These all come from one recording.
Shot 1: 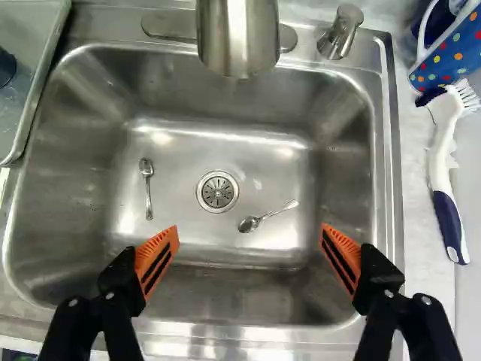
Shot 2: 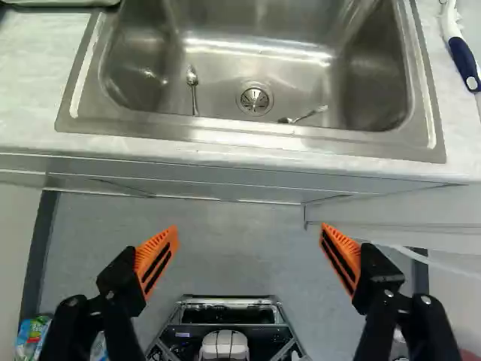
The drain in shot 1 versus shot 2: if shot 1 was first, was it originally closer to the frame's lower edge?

yes

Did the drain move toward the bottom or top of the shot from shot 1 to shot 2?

top

